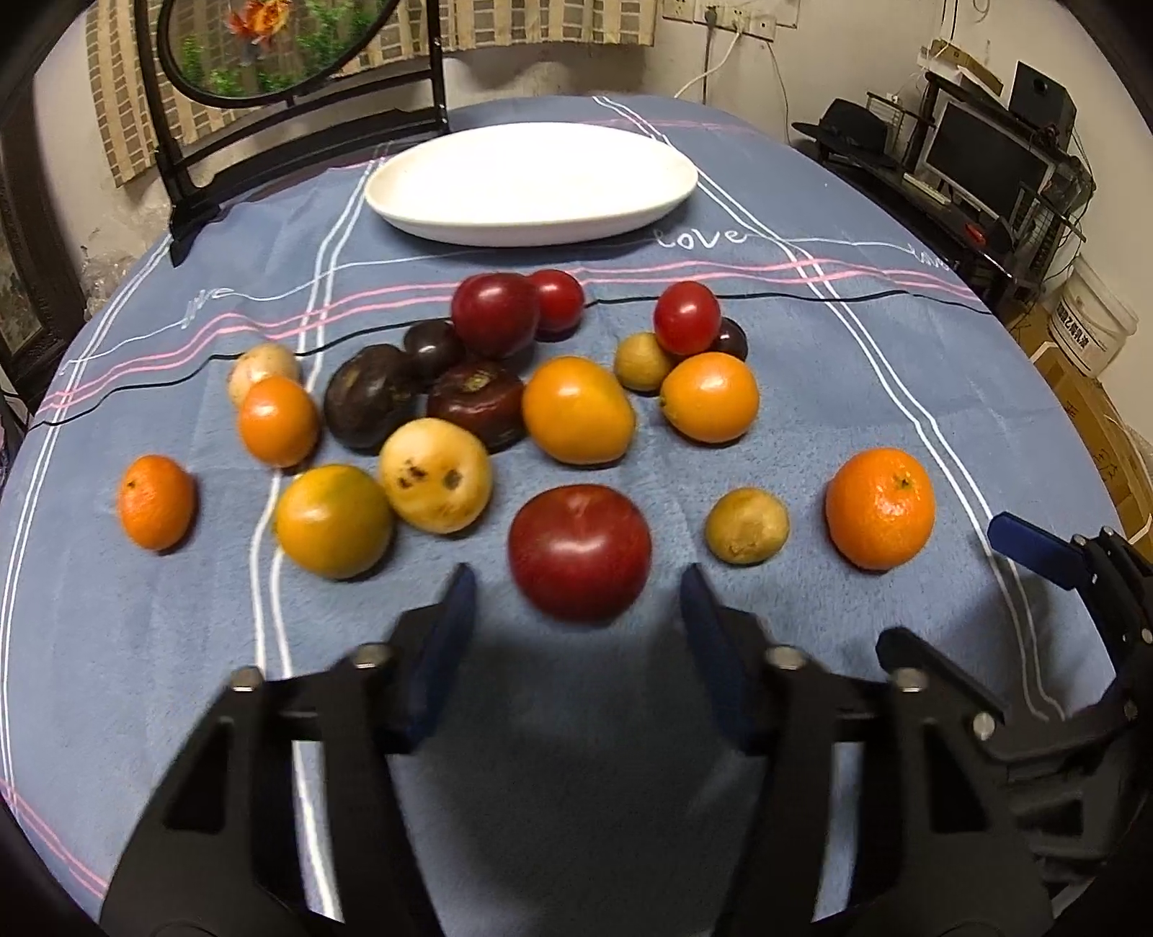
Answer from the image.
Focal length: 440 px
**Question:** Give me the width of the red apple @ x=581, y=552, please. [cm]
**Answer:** It's about 3.9 cm across.

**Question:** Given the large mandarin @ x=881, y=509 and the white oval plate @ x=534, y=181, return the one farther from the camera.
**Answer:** Looks like the white oval plate.

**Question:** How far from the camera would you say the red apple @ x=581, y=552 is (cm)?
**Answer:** Roughly 11.1 cm from the viewpoint.

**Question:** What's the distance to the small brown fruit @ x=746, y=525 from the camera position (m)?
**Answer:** About 0.132 m from the camera.

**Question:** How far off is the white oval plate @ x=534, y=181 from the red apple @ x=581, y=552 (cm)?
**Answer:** ~32.9 cm

